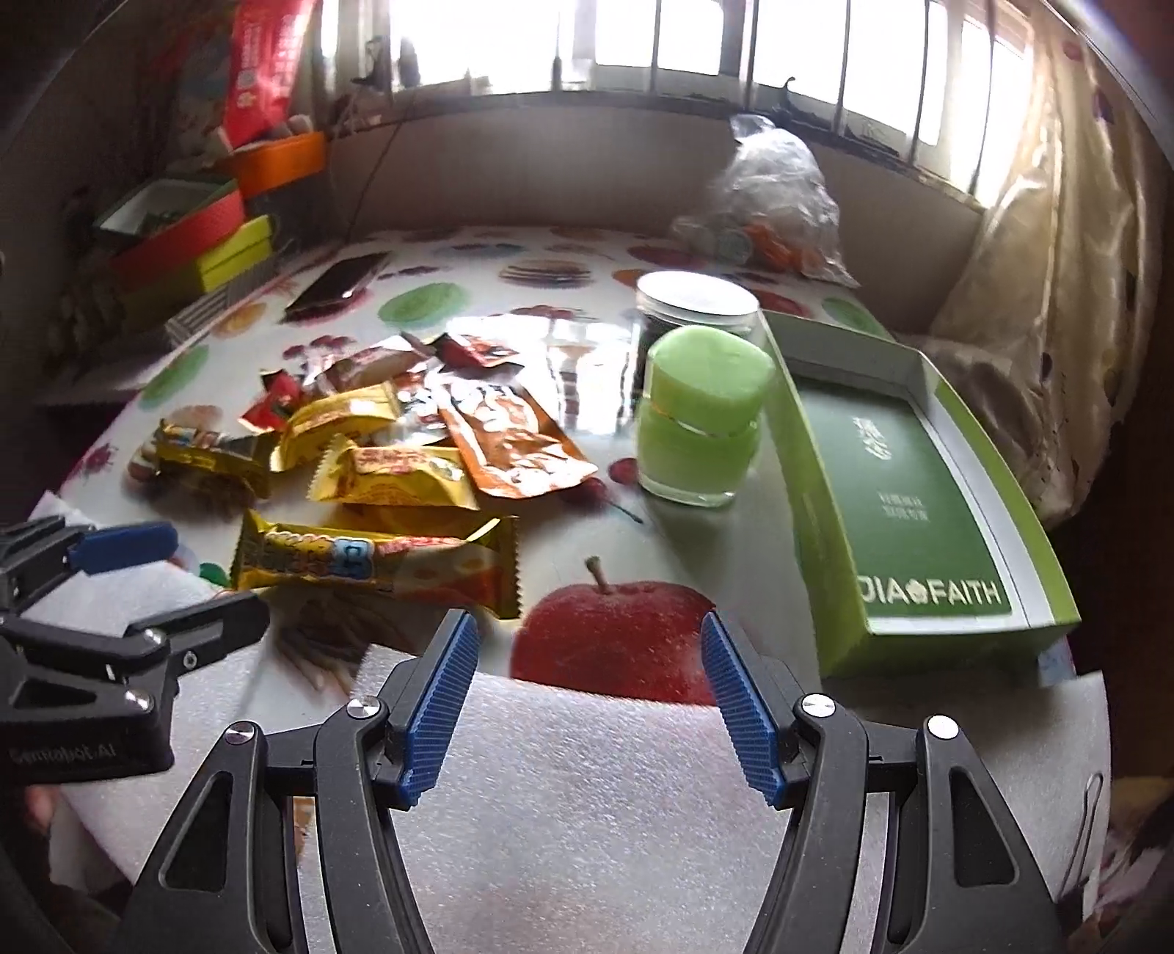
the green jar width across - 5.1 cm.
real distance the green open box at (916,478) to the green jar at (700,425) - 16.3 cm.
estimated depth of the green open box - 21.7 cm.
